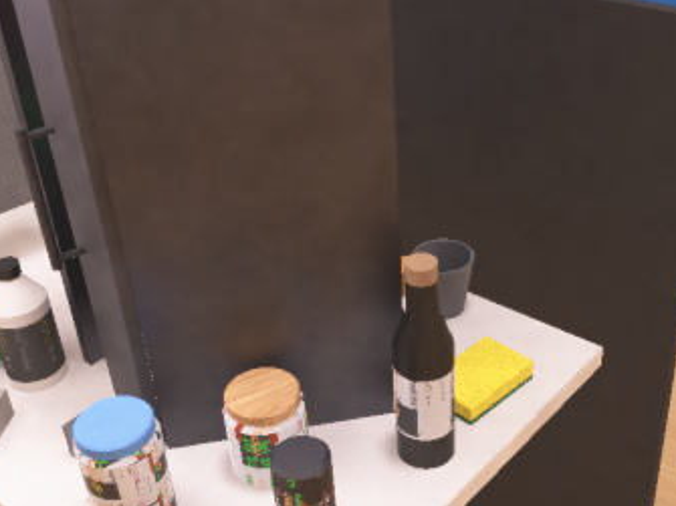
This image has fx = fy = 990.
Euclidean the bottle at [25, 329]–the sponge at [487, 377] (millimetres)	508
Euclidean point [493, 408]–point [448, 343] (millimetres)	167
Euclidean point [212, 416]–point [543, 347] (millimetres)	389
Euclidean point [370, 396]–point [297, 210] (millimetres)	244
camera depth of the sponge at [487, 377] (millimetres)	1065
point [77, 404] camera range (millimetres)	1116
point [448, 343] distance from lens (millimetres)	927
the bottle at [25, 329] depth (millimetres)	1093
